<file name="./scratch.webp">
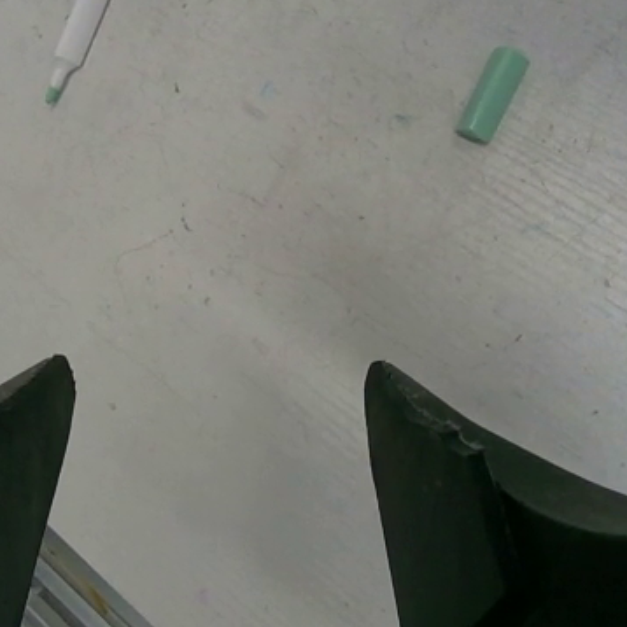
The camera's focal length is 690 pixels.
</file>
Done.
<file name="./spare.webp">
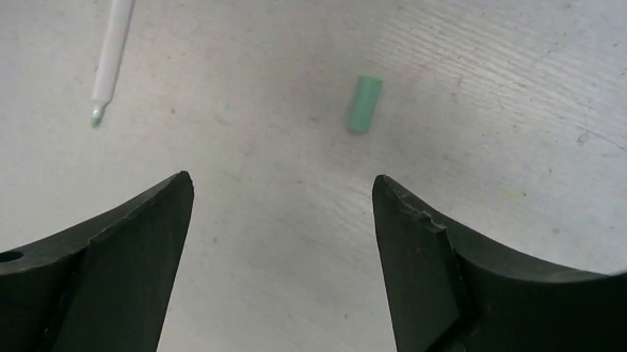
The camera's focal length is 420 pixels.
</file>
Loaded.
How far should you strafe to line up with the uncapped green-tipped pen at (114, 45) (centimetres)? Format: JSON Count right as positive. {"right_cm": -11.9}
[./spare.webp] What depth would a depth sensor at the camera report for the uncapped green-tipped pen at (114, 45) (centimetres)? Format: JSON {"answer_cm": 28.0}
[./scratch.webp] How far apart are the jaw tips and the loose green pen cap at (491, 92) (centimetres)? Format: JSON {"answer_cm": 15.1}
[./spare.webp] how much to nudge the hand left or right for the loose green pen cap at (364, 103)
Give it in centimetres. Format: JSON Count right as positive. {"right_cm": 4.2}
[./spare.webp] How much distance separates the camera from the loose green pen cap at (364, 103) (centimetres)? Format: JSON {"answer_cm": 23.5}
